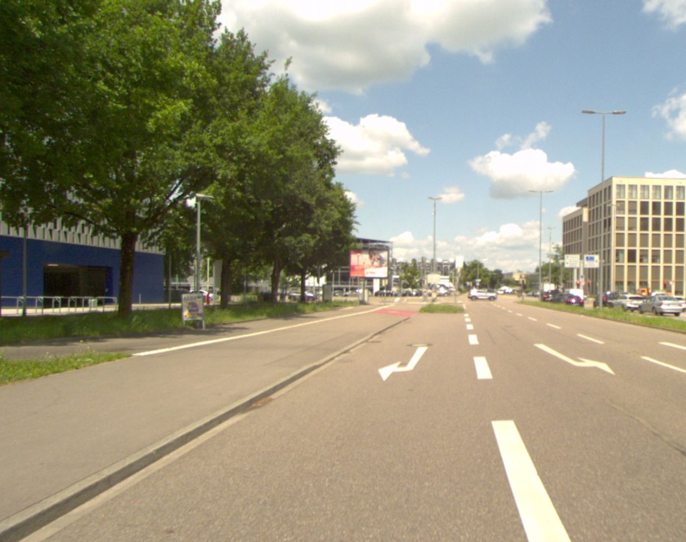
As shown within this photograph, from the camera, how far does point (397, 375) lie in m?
10.2

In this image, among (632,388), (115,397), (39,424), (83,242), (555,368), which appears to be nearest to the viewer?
(39,424)

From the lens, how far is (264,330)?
20.0 m

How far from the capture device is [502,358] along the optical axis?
463 inches

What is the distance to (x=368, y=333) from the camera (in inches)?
756

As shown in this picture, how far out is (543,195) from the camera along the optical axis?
169 feet

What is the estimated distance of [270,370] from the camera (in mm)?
10828

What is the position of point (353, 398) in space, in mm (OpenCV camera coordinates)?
(252, 2046, 8309)

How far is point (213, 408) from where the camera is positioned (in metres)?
7.54

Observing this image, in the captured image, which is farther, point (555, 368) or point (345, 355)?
point (345, 355)

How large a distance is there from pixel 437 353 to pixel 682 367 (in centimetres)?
608

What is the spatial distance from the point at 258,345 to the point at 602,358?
9187 millimetres

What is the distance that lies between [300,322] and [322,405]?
55.1 ft

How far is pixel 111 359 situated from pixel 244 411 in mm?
4645

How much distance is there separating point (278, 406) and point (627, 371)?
254 inches

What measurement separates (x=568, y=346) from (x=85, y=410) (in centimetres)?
1122

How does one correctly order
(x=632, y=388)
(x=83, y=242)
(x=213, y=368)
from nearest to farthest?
(x=632, y=388), (x=213, y=368), (x=83, y=242)

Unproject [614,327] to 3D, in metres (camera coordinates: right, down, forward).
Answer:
(11.08, 2.26, 18.94)

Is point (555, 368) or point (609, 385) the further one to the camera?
point (555, 368)

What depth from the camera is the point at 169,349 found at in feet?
45.8

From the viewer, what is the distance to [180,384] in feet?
30.4

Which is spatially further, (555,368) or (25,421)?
(555,368)

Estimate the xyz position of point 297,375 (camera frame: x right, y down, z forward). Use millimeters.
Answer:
(-740, 2024, 10233)
